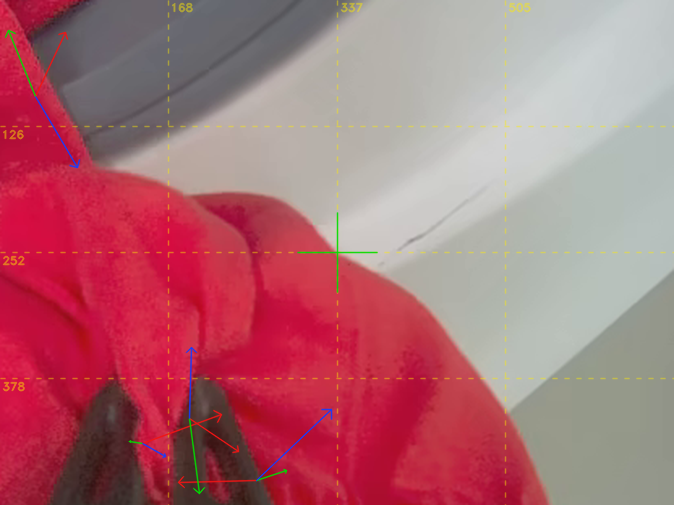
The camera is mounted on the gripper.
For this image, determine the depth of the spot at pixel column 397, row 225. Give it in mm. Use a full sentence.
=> From the viewpoint of this photo, the spot at pixel column 397, row 225 is 247 mm away.
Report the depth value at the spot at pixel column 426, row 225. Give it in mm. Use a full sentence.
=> Measured from the camera, the spot at pixel column 426, row 225 is 246 mm away.
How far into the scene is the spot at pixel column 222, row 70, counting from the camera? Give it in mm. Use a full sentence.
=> Looking through the camera, the spot at pixel column 222, row 70 is about 191 mm away.
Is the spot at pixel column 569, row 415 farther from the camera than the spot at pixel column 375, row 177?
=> Yep
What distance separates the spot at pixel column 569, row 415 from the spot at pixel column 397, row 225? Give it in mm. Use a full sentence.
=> The real-world distance between the spot at pixel column 569, row 415 and the spot at pixel column 397, row 225 is approximately 414 mm.
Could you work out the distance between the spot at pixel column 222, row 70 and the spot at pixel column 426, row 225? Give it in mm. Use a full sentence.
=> Measured in 3D, the distance from the spot at pixel column 222, row 70 to the spot at pixel column 426, row 225 is 85 mm.
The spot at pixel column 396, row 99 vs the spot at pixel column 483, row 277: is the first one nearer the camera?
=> Yep
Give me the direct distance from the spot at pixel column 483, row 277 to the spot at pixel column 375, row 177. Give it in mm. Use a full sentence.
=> The vector from the spot at pixel column 483, row 277 to the spot at pixel column 375, row 177 has a length of 61 mm.
